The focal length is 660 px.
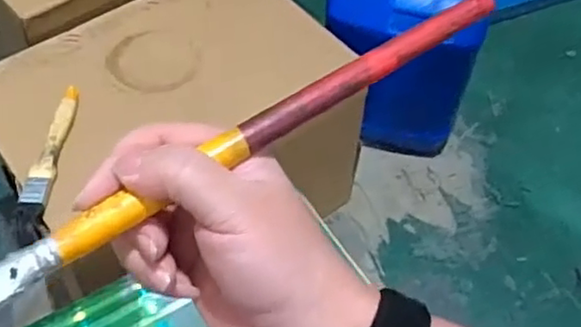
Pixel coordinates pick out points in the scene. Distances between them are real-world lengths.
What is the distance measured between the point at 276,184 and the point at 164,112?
0.379 m

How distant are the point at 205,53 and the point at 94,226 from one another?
44.0 cm

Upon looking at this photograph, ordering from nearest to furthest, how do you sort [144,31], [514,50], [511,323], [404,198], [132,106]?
[132,106] → [144,31] → [511,323] → [404,198] → [514,50]

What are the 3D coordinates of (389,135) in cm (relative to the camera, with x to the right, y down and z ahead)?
(12.5, -3.7, 84.8)

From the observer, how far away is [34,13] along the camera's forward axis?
71.6 centimetres

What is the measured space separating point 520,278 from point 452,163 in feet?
0.568

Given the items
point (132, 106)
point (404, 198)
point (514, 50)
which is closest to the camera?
point (132, 106)

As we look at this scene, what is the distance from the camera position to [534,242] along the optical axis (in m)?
0.833

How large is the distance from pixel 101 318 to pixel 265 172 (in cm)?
31.0

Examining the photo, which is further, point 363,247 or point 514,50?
point 514,50

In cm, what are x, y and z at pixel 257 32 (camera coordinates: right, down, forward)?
(-3.5, -13.6, 67.6)

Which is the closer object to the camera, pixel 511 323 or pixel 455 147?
pixel 511 323

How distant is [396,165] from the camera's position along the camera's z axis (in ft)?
2.920

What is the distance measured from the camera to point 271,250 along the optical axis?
0.244m

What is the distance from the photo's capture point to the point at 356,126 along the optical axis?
2.409ft

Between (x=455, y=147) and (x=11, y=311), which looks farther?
(x=455, y=147)

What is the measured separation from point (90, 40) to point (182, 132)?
0.463 metres

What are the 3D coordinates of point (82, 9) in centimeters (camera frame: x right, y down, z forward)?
(-23.9, -17.7, 73.7)

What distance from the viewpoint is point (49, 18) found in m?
0.728

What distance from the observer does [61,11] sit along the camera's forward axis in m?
0.730

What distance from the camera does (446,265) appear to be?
2.615ft

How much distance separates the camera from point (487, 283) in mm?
799

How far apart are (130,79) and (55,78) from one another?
7.6 cm
